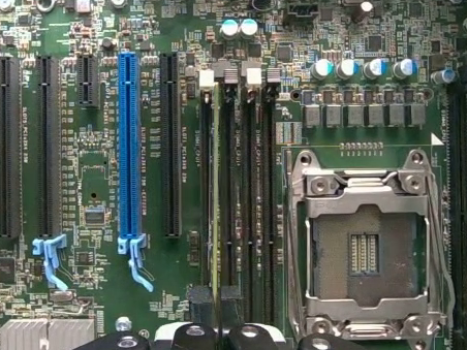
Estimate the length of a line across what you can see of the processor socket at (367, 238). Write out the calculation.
Real span ≈ 8.3 cm
Edges: (367, 169), (367, 339)
Span in the image = 339 − 169 = 170 px
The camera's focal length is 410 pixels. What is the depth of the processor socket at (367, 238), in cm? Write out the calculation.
Depth = focal length × real span / span in the image = 410 × 8.3 / 170 = 20.0 cm
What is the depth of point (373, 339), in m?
0.198
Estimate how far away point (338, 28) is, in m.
0.205
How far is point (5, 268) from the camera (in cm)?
20.6
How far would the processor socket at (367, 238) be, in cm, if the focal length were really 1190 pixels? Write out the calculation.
Depth = focal length × real span / span in the image = 1190 × 8.3 / 170 = 58.1 cm
